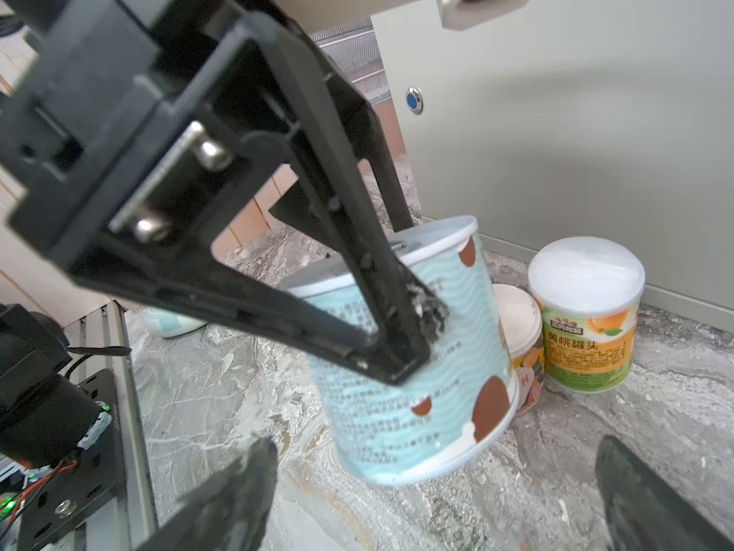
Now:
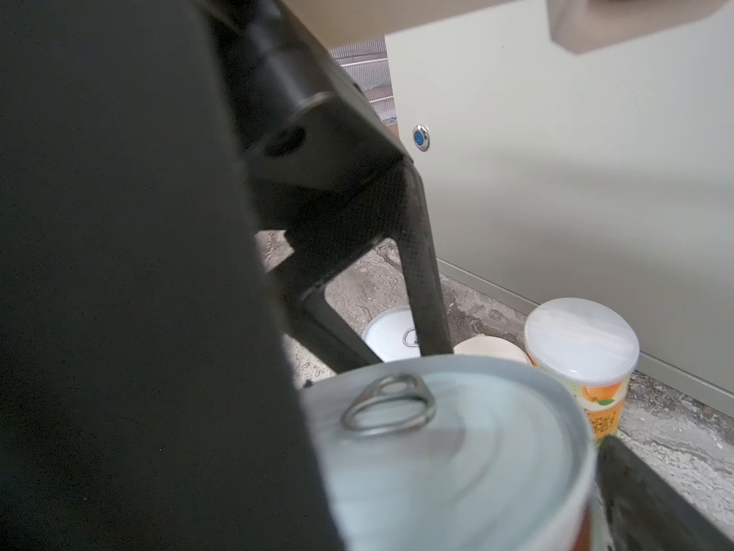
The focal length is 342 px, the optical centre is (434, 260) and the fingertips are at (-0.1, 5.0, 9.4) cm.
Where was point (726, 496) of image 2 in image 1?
out of view
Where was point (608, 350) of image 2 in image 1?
[611, 280]
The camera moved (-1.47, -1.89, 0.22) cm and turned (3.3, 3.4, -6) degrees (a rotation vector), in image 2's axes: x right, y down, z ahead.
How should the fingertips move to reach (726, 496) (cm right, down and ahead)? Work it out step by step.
Match in image 1: out of view, so can't triangulate
Depth by eye: about 22.8 cm
Right of the camera: about 19.6 cm
Down from the camera: about 14.8 cm
From the fingertips = (right, down, depth) - fingertips = (19.6, 14.8, 22.8) - (-0.1, 5.0, 9.4) = (19.7, 9.8, 13.4) cm
Between the fingers? no
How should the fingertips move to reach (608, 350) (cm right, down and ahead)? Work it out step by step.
Match in image 1: (611, 280)
Lens distortion: small, but non-square pixels can throw off triangulation
Depth by eye: about 22.6 cm
Right of the camera: about 11.5 cm
Down from the camera: about 5.6 cm
From the fingertips = (right, down, depth) - fingertips = (11.5, 5.6, 22.6) - (-0.1, 5.0, 9.4) = (11.6, 0.6, 13.2) cm
Between the fingers? no
